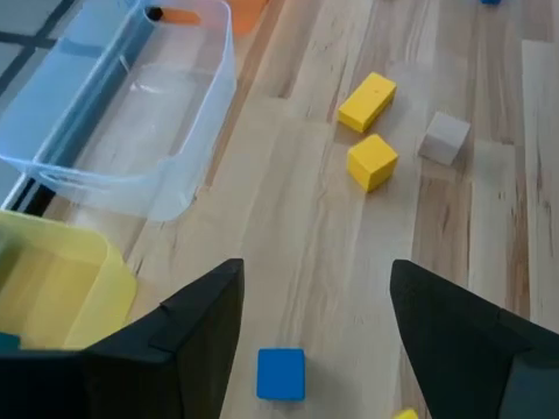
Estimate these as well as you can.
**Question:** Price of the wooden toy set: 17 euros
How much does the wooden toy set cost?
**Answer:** 17 euros

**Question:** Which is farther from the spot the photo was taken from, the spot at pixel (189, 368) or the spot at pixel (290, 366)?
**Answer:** the spot at pixel (290, 366)

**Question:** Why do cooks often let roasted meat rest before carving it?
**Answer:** Resting helps the meat hold on to its juices when it is sliced.

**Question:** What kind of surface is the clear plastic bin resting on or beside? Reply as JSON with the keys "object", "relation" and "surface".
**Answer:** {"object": "clear plastic bin", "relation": "on", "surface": "wooden tabletop"}

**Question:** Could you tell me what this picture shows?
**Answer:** A gripper's two dark fingers reach over a wooden surface scattered with small colored blocks, with plastic containers off to the left.

